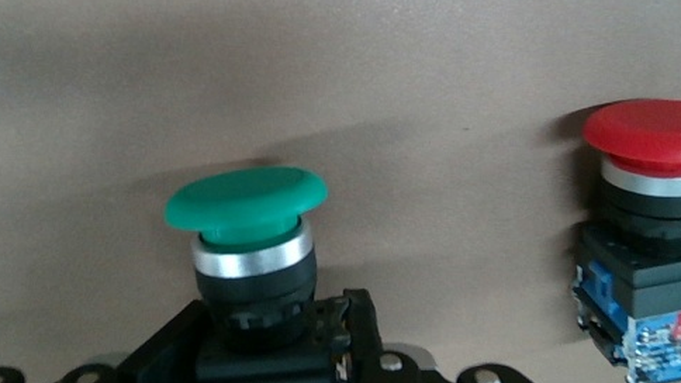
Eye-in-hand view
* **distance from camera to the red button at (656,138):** 13.7 cm.
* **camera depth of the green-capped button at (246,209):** 12.3 cm.
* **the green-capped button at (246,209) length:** 3.6 cm.
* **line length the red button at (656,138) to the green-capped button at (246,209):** 10.4 cm.
